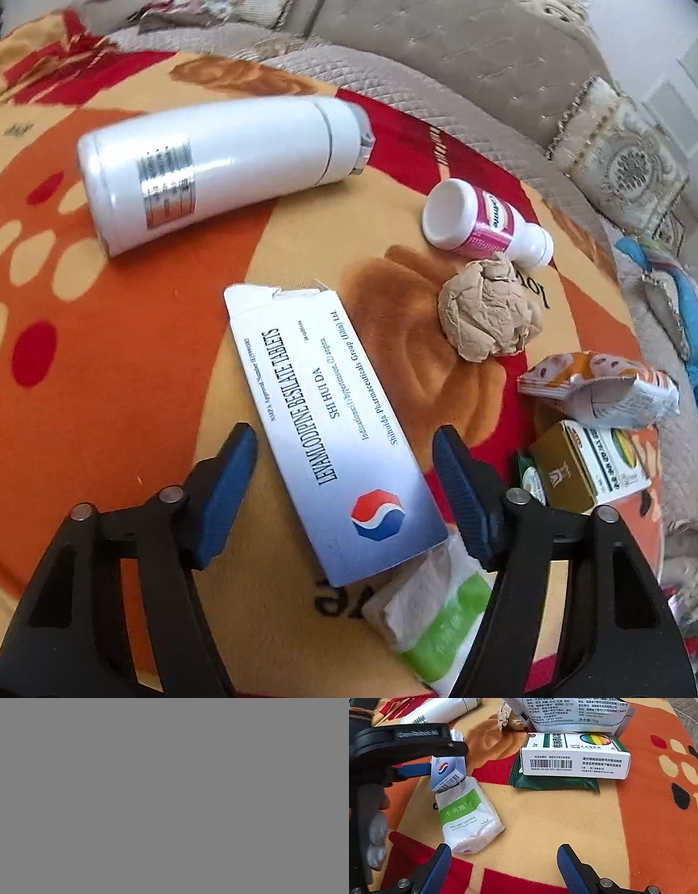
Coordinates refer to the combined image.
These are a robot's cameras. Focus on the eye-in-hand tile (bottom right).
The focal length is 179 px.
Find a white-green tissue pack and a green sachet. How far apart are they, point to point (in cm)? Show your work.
White-green tissue pack: pixel (468, 818), depth ≈ 16.0 cm
Green sachet: pixel (554, 780), depth ≈ 16.7 cm
Offset across the image ≈ 8.9 cm
Depth offset = 16.7 - 16.0 = 0.7 cm
Total distance = √(offset across the image² + depth offset²) = √(8.9² + 0.7²) = 8.9 cm
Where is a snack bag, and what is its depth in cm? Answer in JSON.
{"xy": [572, 709], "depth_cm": 14.4}
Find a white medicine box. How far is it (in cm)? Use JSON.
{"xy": [574, 757], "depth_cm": 14.1}
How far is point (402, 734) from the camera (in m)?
0.11
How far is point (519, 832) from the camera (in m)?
0.16
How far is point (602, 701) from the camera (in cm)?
12.7
